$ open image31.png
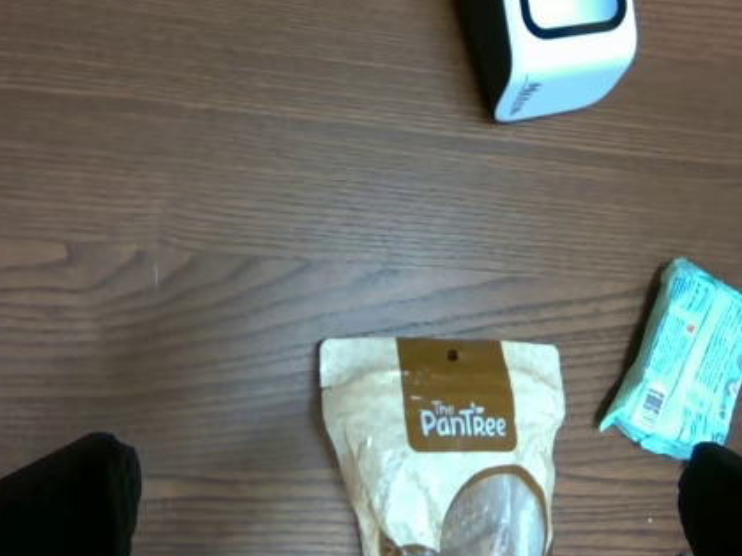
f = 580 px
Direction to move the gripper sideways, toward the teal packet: right.
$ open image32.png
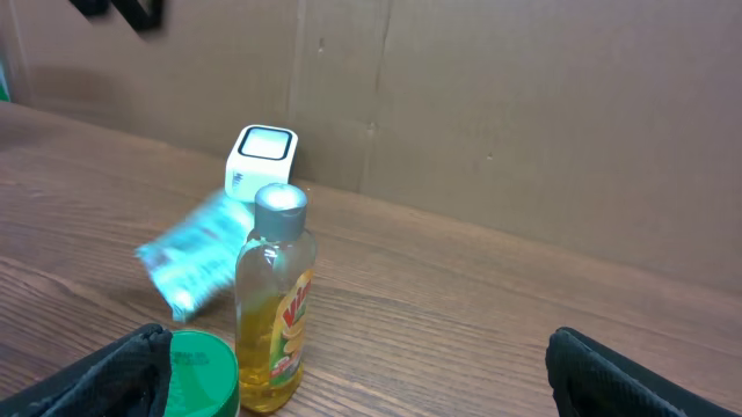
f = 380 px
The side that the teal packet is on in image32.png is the left.
